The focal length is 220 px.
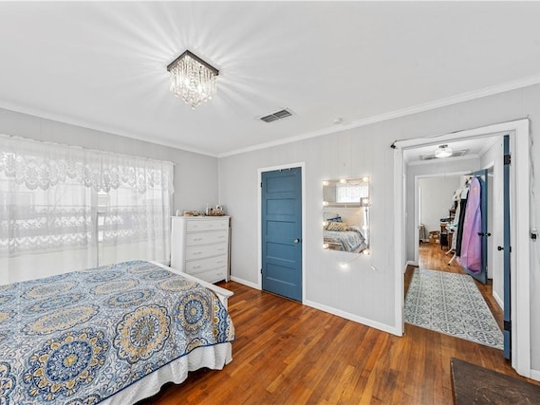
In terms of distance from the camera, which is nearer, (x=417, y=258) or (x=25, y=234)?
(x=25, y=234)

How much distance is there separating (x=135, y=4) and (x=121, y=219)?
2.73 meters

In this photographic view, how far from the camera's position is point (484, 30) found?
137 cm

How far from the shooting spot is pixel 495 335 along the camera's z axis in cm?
242

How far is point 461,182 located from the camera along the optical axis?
5865 millimetres

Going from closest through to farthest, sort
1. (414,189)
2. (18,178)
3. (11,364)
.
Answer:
1. (11,364)
2. (18,178)
3. (414,189)

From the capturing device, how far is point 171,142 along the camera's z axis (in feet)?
12.0

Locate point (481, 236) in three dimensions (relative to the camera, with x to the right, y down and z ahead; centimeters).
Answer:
(384, 62, 404)

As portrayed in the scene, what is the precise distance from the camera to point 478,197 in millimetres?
4108

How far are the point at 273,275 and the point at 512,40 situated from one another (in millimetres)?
3506

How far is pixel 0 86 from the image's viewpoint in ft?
6.50

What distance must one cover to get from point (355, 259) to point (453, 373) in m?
1.89

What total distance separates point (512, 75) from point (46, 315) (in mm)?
3955

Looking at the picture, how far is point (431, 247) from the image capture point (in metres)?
6.90

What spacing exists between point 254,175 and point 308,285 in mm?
2002

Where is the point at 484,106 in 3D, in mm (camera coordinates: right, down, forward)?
(1984, -887, 2063)

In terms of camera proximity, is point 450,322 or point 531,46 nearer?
point 531,46

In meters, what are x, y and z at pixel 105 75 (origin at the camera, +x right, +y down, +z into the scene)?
(-1.37, -1.06, 1.81)

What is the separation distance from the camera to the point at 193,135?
3313 millimetres

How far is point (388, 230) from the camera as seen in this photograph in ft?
8.47

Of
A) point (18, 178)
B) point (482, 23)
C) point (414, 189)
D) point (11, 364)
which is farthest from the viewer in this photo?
point (414, 189)

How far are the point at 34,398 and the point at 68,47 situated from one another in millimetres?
2127

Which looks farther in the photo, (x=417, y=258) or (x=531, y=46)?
(x=417, y=258)
